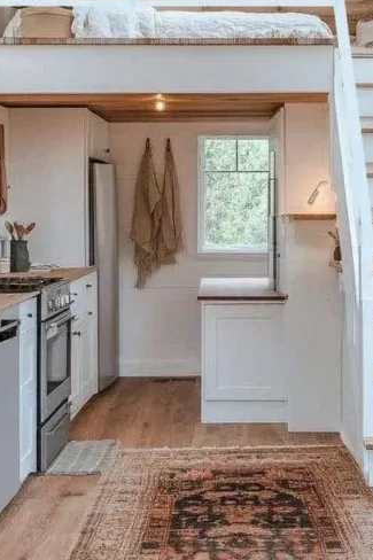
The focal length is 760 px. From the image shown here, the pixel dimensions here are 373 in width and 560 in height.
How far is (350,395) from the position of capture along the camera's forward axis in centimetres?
412

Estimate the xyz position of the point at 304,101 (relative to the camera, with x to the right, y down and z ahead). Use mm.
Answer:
(735, -1110, 4613)

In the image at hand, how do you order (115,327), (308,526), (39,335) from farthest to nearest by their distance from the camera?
(115,327)
(39,335)
(308,526)

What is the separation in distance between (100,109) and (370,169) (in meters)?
2.08

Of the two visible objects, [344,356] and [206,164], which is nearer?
[344,356]

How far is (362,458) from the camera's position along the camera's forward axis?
11.8 ft

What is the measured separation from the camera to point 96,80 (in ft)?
13.7

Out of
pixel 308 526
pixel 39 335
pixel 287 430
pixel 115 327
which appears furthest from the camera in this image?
pixel 115 327

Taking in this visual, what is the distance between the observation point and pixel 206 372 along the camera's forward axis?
4.93 m

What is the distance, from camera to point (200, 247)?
6.28 meters

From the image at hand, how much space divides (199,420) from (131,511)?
1.60 m

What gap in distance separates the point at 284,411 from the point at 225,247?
1.80 meters

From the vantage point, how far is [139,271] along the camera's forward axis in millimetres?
6270

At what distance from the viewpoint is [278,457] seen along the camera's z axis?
416 centimetres

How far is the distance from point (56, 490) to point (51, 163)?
2393 millimetres

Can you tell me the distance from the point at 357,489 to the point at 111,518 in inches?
44.3

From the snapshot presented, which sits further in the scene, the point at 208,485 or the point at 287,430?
the point at 287,430

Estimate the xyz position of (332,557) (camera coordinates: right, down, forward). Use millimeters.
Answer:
(551, 1031, 2958)

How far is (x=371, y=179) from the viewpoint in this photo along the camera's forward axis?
4.38m

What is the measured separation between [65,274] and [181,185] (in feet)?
5.73

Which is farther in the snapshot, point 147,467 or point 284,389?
point 284,389

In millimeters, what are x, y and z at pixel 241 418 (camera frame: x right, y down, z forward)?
(355, 867, 4944)

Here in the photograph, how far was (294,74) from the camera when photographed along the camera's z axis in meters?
4.14
